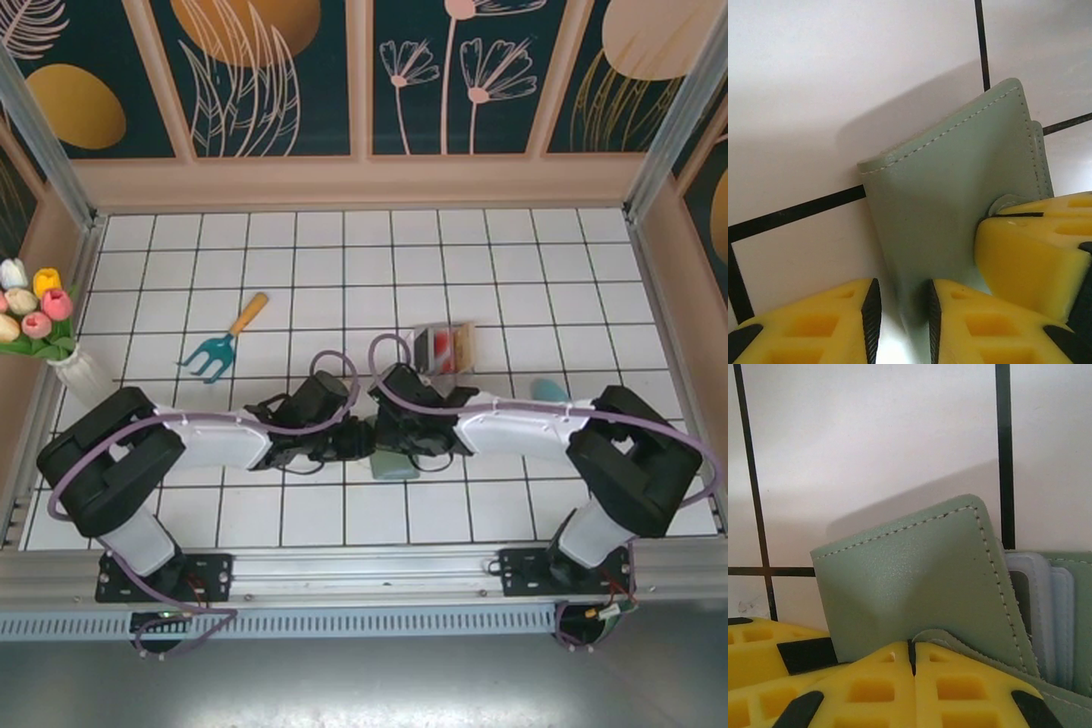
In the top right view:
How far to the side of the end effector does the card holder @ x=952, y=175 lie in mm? right by 15 mm
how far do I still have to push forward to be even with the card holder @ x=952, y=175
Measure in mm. ~14 mm
